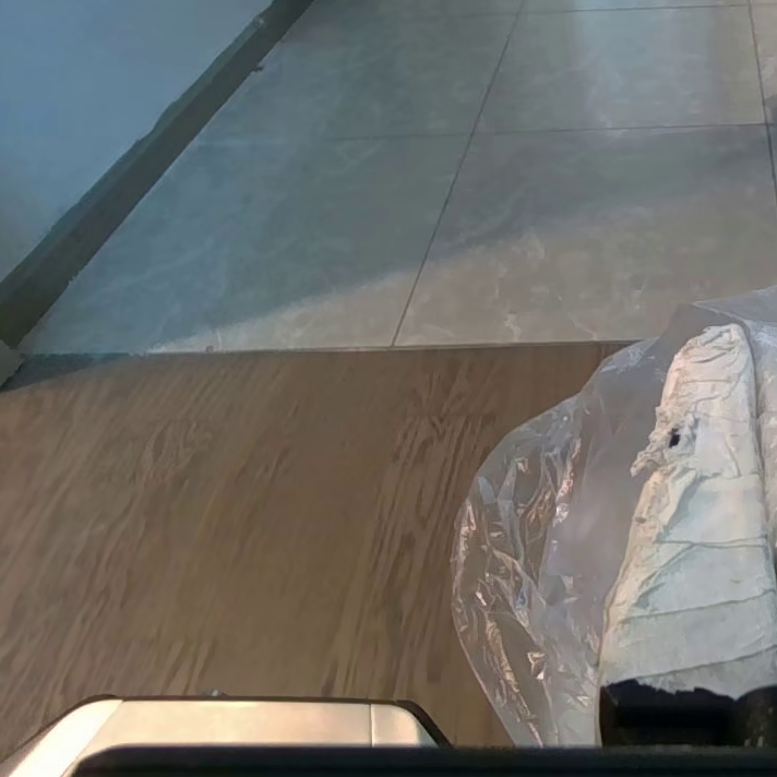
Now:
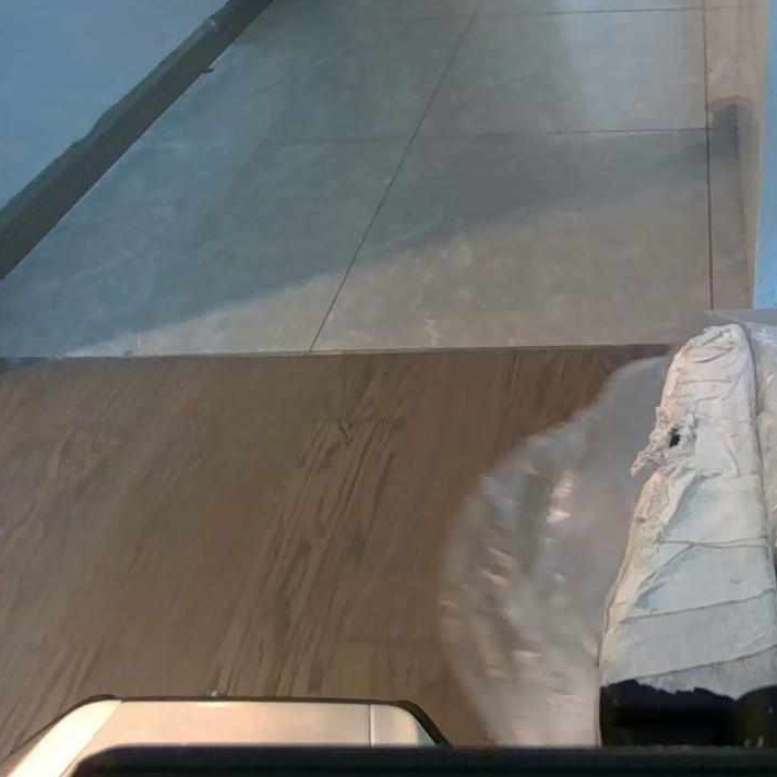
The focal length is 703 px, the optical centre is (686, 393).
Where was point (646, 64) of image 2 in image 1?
[698, 61]
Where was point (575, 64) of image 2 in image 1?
[627, 61]
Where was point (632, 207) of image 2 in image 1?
[700, 203]
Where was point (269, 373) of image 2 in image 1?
[353, 368]
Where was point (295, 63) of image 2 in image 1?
[344, 61]
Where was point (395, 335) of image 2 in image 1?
[476, 330]
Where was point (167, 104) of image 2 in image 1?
[221, 101]
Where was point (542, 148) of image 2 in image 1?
[604, 144]
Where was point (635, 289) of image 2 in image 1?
[713, 284]
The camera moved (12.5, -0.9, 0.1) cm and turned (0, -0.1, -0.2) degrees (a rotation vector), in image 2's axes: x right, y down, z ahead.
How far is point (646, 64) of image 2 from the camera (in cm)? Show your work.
Match in image 1: (698, 61)
Lens distortion: small
With the camera's turn undone = (698, 61) rotated by (0, 0.1, 0.2) degrees = (700, 61)
Disparity in x = 700 − 646 = 54 px
Pixels from centre = 700 − 686 = 14 px
Depth = (focal length × move right − pixels from centre × move ahead) / disparity = (703 × 12.5 − 14 × 0.1) / 54 = (8787.5 − 1.4) / 54 = 8786.1 / 54 = 162.7 cm
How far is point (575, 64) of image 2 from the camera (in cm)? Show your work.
Match in image 1: (627, 61)
Lens distortion: small
With the camera's turn undone = (627, 61) rotated by (0, 0.1, 0.2) degrees = (629, 61)
Disparity in x = 629 − 575 = 54 px
Pixels from centre = 629 − 686 = -57 px
Depth = (focal length × move right − pixels from centre × move ahead) / disparity = (703 × 12.5 − (-57) × 0.1) / 54 = (8787.5 − (-5.7)) / 54 = 8793.2 / 54 = 162.8 cm
